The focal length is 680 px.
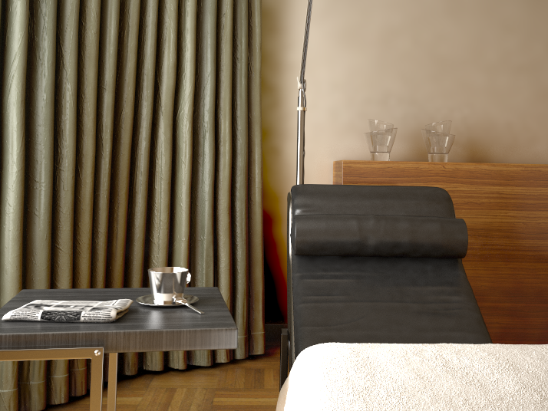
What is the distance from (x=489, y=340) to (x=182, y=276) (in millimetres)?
906

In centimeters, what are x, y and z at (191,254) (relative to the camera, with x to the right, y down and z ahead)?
(-35, 21, 295)

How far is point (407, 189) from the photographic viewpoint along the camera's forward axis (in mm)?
2410

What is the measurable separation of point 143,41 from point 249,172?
78 cm

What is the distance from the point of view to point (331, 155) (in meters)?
3.36

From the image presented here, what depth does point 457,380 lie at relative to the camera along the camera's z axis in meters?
1.19

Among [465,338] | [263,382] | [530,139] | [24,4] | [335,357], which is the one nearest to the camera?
[335,357]

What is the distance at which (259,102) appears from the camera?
3.11 m

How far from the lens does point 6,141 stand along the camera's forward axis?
2.28m

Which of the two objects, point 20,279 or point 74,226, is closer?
point 20,279

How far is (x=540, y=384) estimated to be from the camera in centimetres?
118

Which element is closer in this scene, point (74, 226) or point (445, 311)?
point (445, 311)

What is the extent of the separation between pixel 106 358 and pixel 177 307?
47.7 inches

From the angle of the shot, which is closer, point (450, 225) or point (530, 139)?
point (450, 225)

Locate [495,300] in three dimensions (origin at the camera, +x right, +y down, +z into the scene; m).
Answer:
(0.96, 0.41, 2.96)

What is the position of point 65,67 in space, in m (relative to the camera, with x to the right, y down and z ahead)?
(-0.75, -0.50, 2.42)

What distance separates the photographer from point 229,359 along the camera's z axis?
9.85 ft

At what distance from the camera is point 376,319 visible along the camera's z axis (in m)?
2.02

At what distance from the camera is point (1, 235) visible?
7.53 feet

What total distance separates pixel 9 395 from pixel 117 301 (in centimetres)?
96

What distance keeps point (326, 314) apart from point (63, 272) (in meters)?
0.99

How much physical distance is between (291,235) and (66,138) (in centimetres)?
89

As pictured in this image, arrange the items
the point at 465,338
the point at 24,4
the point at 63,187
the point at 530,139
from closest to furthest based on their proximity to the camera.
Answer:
the point at 465,338, the point at 24,4, the point at 63,187, the point at 530,139
